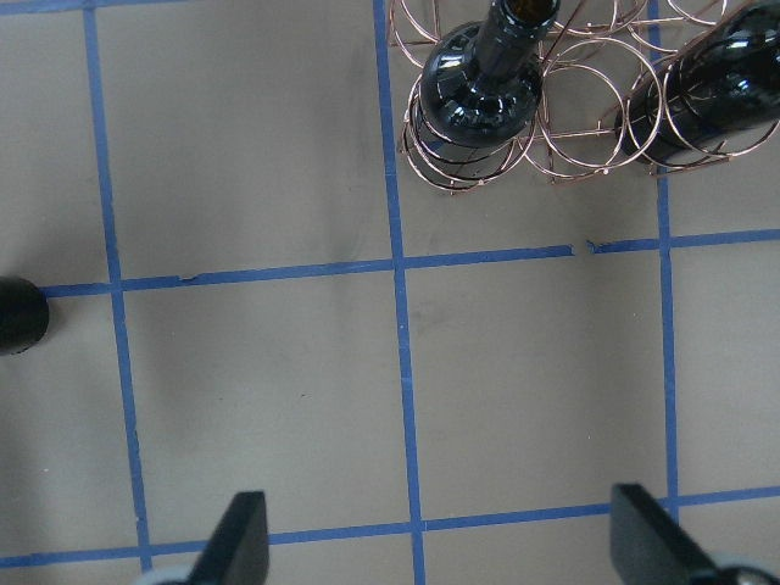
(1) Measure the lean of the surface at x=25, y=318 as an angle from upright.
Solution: 2°
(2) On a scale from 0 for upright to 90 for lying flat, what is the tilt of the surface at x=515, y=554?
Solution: 90°
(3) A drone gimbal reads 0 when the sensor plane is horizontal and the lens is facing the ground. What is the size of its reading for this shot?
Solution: 5°
